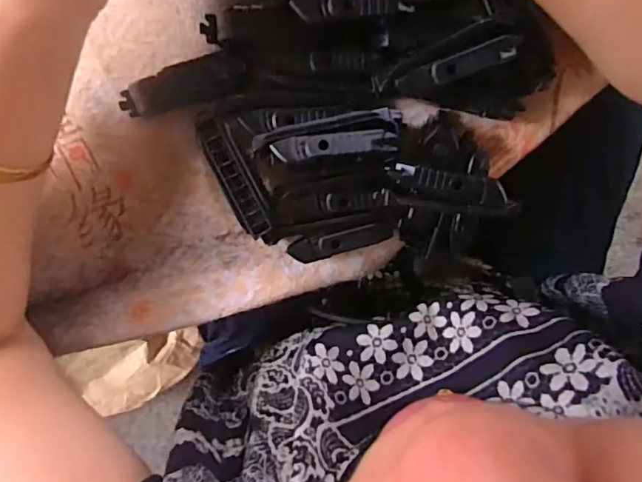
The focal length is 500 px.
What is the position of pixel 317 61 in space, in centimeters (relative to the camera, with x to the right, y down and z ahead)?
(-0.1, -9.9, 27.8)

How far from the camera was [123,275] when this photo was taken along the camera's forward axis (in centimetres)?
32.3

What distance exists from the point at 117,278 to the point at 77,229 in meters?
0.038

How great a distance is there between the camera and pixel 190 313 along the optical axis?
12.84 inches

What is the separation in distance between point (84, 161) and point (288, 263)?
13.6cm

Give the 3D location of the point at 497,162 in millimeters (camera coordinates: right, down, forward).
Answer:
(111, -49, 311)

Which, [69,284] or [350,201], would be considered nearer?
[350,201]

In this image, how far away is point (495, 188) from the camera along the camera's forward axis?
275mm

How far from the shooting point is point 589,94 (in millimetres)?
303

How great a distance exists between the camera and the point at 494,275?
0.458 meters

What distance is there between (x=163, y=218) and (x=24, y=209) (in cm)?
7.6

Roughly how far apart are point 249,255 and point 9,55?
16.1 centimetres

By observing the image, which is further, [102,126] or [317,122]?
[102,126]

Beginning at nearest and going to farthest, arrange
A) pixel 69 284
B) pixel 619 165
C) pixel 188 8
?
pixel 188 8, pixel 69 284, pixel 619 165

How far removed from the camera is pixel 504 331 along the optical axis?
0.953ft

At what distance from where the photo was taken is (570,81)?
299 mm

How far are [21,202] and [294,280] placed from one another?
15.5 cm

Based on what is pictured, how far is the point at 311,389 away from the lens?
0.286 metres

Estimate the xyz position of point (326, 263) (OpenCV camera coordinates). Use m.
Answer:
(0.004, 0.014, 0.324)

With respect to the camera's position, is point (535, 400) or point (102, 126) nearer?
point (535, 400)

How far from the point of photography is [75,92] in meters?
0.298

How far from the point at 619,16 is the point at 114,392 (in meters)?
1.020

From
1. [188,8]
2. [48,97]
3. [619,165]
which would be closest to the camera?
[48,97]
